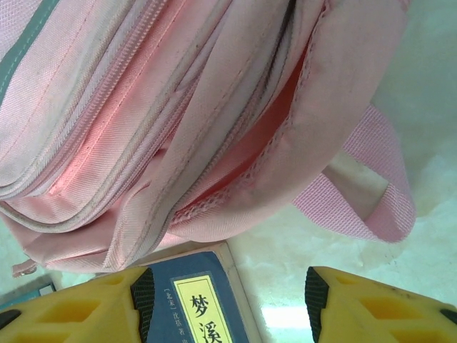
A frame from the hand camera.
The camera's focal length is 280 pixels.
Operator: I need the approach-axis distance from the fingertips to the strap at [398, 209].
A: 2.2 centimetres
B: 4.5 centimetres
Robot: B
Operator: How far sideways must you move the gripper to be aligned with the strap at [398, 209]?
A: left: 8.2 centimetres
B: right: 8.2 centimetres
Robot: B
